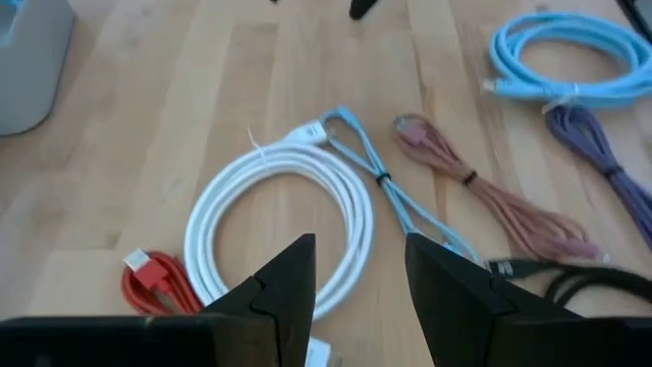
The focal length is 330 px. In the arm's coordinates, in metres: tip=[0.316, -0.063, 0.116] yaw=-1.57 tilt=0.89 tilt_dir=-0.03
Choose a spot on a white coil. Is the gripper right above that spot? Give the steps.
White coil: pixel (285, 220)
Where the gripper would land: (340, 313)
Gap right in the image ≈ -0.039 m
Gap up in the image ≈ 0.065 m
Image right, in the arm's axes = (cos(yaw), sin(yaw)) = (cos(-1.57), sin(-1.57)) = (0.001, -1.000)
Image up, in the arm's axes = (-sin(yaw), cos(yaw)) = (1.000, 0.001)
Move = gap right * image right + gap up * image up = -0.039 * (0.001, -1.000) + 0.065 * (1.000, 0.001) = (0.065, 0.039) m
Goal = tip + move = (0.316, -0.063) + (0.065, 0.039) = (0.381, -0.024) m
Distance to move = sqrt(0.065^2 + 0.039^2) = 0.076 m
Lined up (within 0.02 m)? 0.076 >= 0.02, so no
